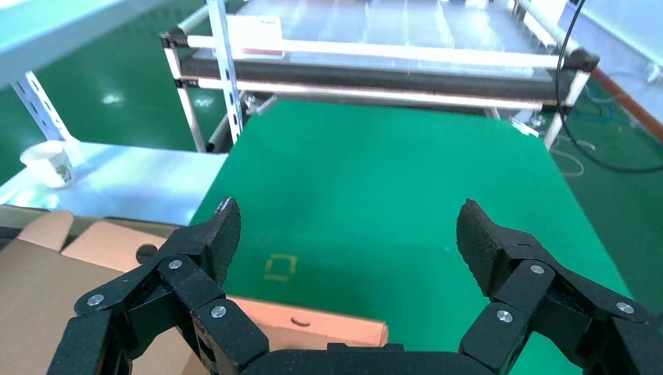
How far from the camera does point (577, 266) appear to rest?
0.444 meters

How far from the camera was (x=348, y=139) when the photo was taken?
63.1 cm

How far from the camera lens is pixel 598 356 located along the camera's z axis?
0.094m

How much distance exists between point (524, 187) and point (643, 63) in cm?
244.6

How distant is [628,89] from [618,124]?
0.304m

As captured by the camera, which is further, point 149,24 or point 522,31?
point 149,24

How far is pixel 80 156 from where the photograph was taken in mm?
793

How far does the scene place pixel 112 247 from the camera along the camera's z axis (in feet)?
1.185

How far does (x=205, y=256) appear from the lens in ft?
0.394

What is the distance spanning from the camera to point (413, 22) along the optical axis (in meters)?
1.091

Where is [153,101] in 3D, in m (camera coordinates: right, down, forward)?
(-1.197, -0.607, 2.265)

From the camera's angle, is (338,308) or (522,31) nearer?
(338,308)

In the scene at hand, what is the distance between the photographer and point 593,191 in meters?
1.723

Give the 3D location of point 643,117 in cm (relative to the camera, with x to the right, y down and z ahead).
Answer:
(194.6, -46.4, 210.7)

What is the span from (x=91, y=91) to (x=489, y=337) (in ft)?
9.518

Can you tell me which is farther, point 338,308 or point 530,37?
point 530,37

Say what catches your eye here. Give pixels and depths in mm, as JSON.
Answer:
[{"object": "paper cup", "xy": [48, 163], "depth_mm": 680}, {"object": "white table", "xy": [133, 184], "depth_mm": 728}]

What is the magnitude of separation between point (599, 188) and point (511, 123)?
4.824 feet
